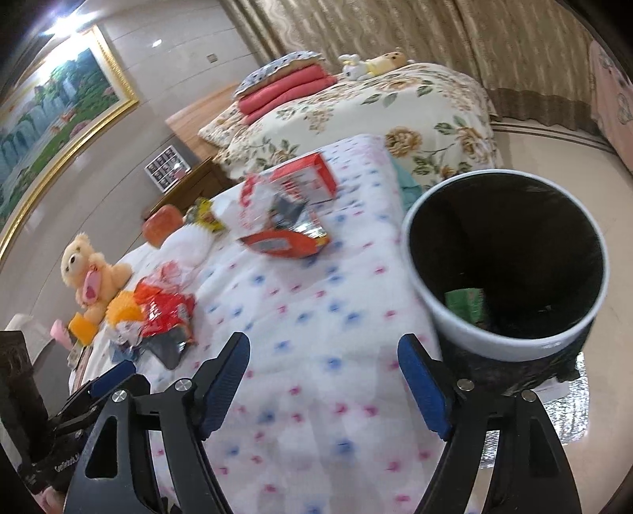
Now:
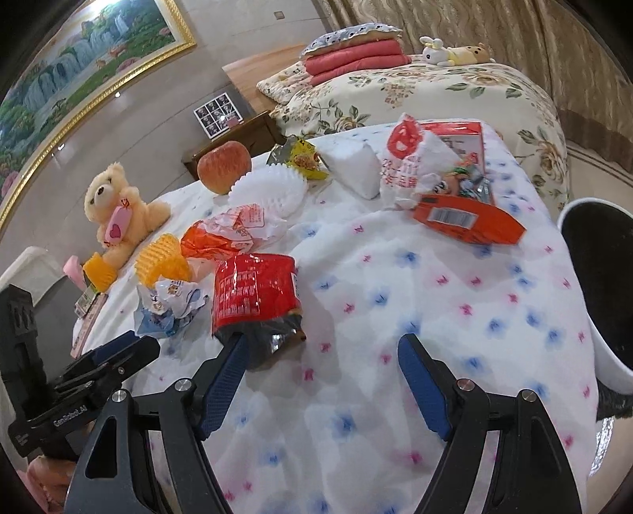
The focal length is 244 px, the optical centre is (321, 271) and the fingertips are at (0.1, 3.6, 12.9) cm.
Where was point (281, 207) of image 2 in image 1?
[193, 258]
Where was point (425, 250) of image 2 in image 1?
[269, 272]
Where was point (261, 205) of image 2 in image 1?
[178, 260]
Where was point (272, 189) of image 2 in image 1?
[184, 247]
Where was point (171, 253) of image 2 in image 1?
[127, 304]
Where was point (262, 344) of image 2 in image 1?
[174, 350]
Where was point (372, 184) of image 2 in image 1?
[251, 226]
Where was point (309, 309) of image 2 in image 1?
[202, 325]
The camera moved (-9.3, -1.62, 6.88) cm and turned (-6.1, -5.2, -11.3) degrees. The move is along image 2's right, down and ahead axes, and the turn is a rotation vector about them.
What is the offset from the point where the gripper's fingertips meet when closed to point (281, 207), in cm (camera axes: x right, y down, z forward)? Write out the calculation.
In image 1: (193, 258)
Lens distortion: too large to triangulate
Estimated depth ≈ 22.1 cm
Right of the camera ≈ -3.7 cm
Down from the camera ≈ -6.0 cm
From the fingertips = (right, down, depth) - fingertips = (-3.7, -6.0, 22.1) - (0.1, 3.6, 12.9) = (-3.8, -9.6, 9.2) cm
Between the fingers? no
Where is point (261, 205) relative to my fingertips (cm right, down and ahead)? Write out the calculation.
In image 1: (178, 260)
Lens distortion: too large to triangulate
Estimated depth ≈ 21.1 cm
Right of the camera ≈ -5.4 cm
Down from the camera ≈ -6.0 cm
From the fingertips = (right, down, depth) - fingertips = (-5.4, -6.0, 21.1) - (0.1, 3.6, 12.9) = (-5.5, -9.6, 8.2) cm
Between the fingers? no
